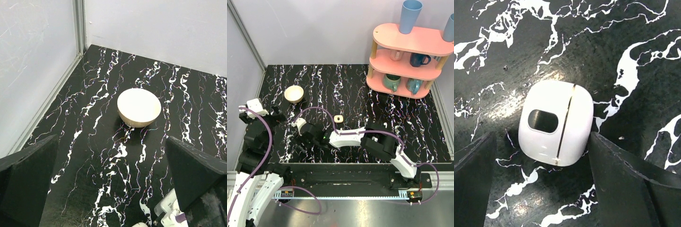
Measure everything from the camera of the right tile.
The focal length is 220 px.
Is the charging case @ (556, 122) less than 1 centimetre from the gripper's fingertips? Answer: no
